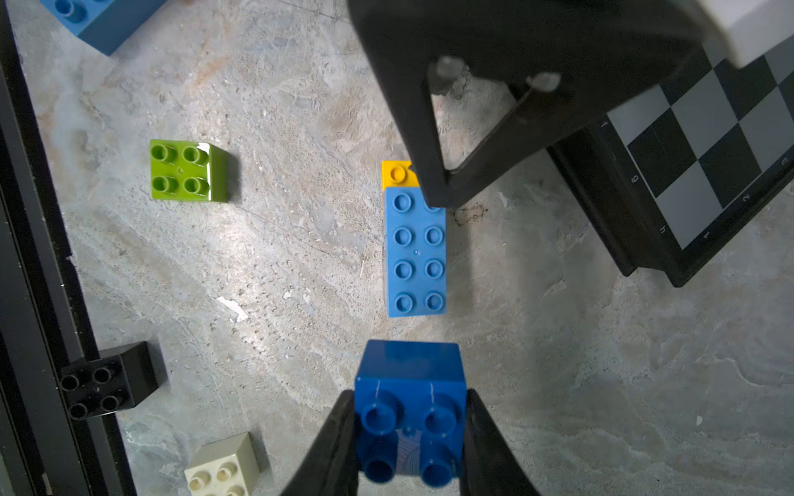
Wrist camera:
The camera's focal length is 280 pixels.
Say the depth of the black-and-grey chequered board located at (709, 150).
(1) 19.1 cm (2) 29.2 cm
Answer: 1
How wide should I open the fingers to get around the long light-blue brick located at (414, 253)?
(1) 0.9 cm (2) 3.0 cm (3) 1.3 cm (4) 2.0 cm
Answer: 2
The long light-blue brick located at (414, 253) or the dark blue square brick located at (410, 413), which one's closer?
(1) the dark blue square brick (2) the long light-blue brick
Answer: 1
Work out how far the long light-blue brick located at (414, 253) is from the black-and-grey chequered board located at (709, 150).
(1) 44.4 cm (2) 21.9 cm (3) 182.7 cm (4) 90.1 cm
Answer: 2
